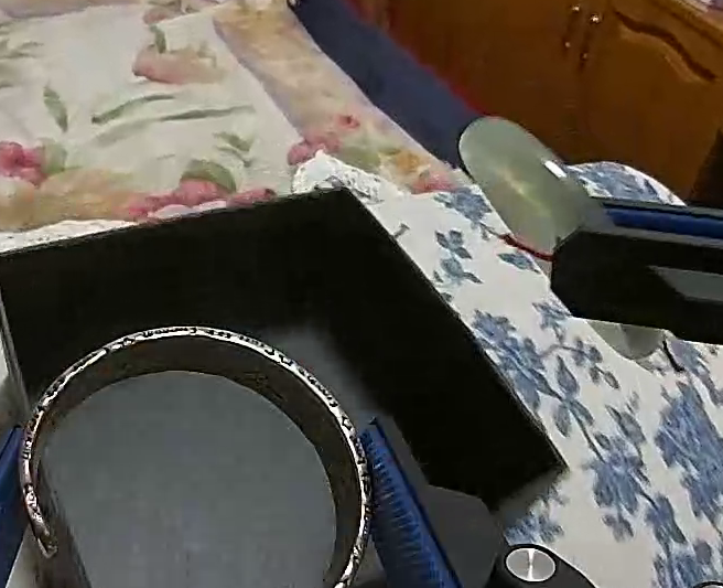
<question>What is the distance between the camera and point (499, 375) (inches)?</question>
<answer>Roughly 7.7 inches.</answer>
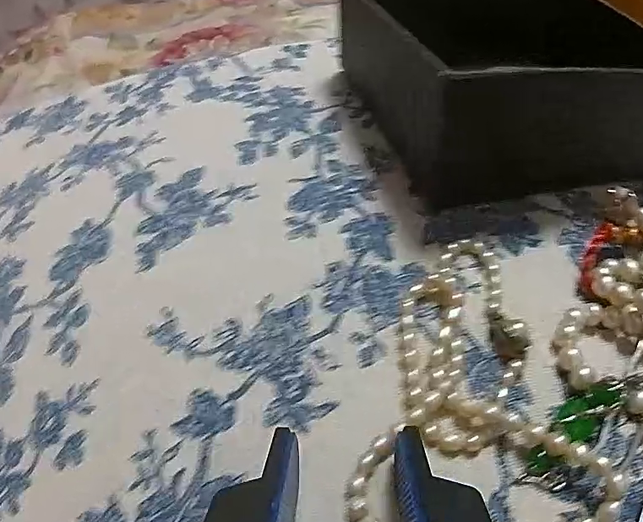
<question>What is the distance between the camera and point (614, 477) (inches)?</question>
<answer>Roughly 4.5 inches.</answer>
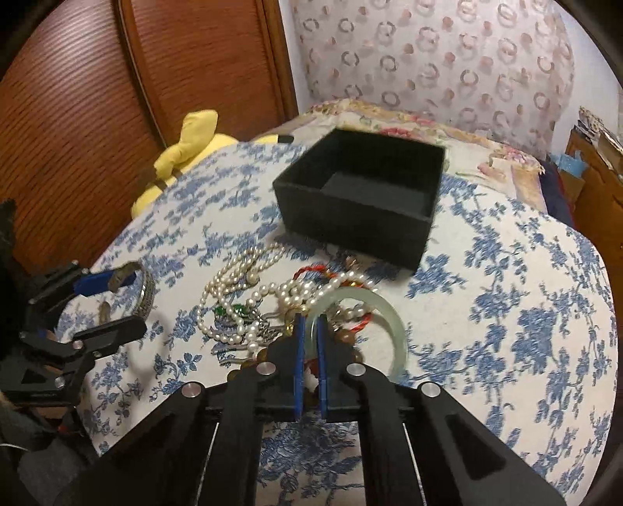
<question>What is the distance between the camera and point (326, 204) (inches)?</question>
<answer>Roughly 6.9 inches.</answer>
